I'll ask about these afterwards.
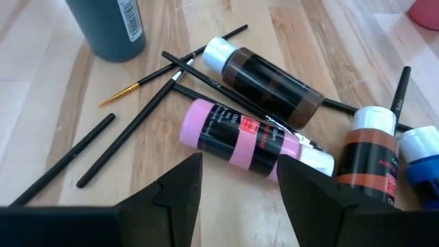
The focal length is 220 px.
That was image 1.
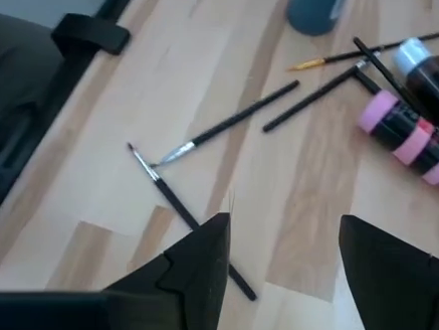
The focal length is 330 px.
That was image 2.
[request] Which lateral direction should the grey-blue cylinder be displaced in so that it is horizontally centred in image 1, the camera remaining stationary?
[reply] right
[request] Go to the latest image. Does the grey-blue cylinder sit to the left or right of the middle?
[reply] right
